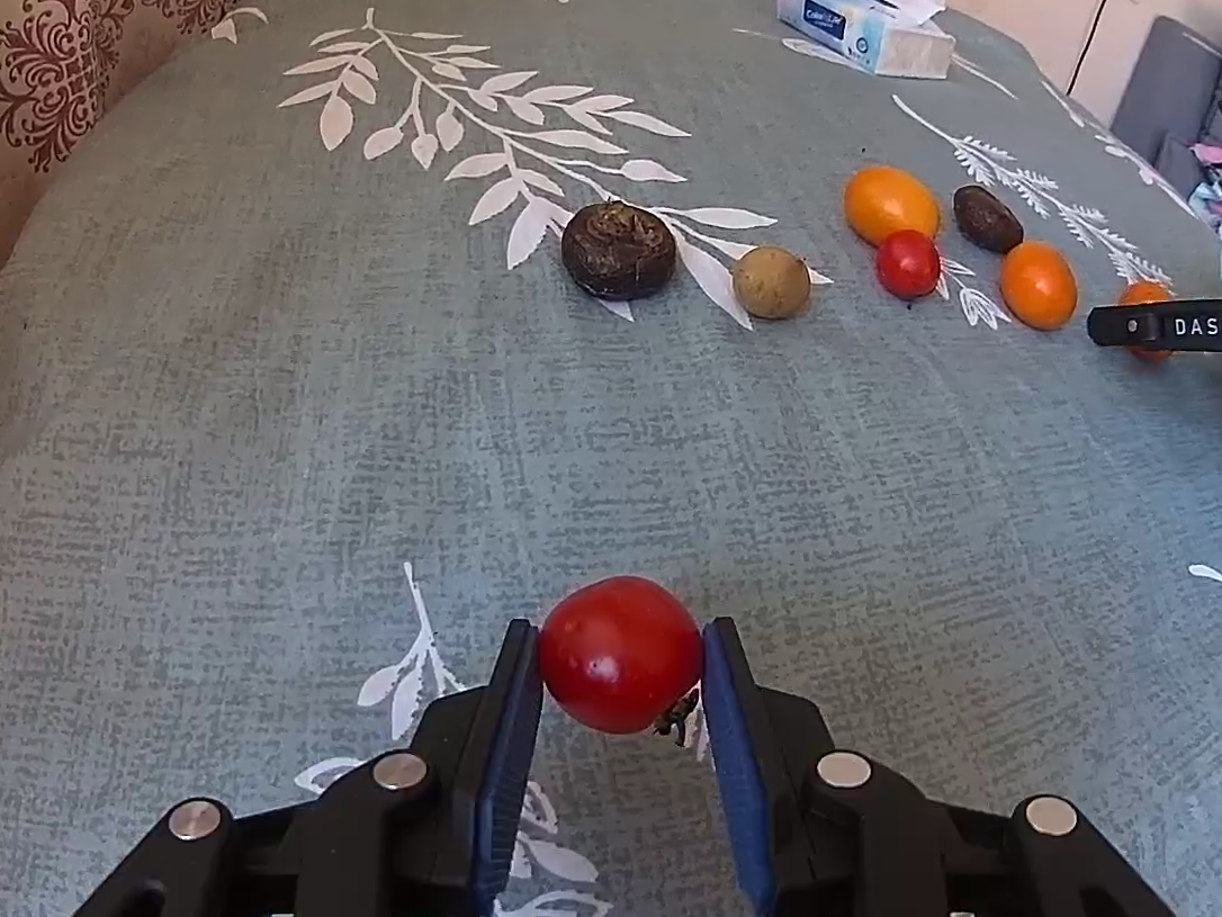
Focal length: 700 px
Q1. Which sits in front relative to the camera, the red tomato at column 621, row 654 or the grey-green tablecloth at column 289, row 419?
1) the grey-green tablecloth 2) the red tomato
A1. 2)

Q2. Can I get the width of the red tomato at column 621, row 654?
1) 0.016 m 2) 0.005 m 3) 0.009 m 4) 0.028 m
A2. 4)

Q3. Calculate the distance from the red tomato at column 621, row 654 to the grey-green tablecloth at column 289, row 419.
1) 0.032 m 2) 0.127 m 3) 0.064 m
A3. 2)

